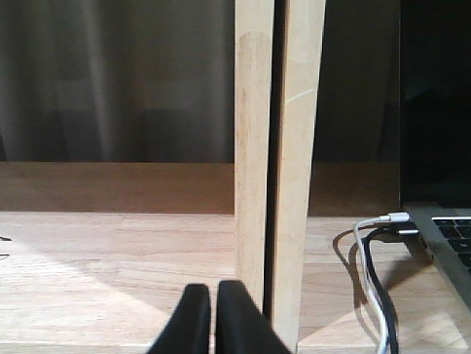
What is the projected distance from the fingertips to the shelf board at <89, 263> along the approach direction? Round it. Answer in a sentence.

Along where the gripper points, the separation between its tips and the shelf board at <89, 263> is 26 centimetres.

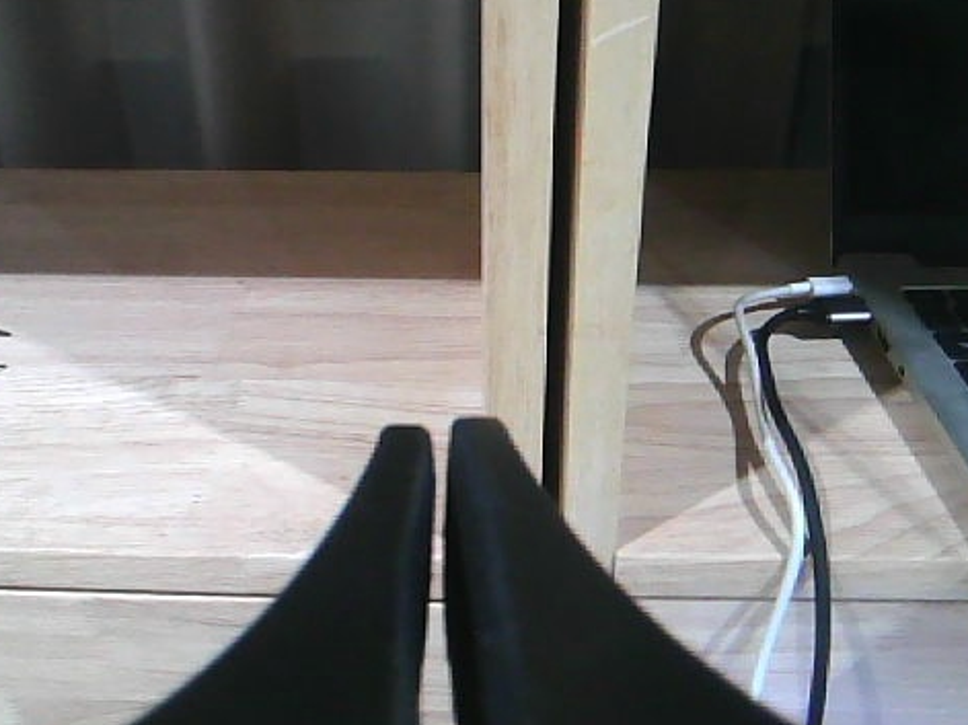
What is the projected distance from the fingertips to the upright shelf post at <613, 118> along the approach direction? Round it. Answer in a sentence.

Along where the gripper points, the separation between its tips and the upright shelf post at <613, 118> is 15 centimetres.

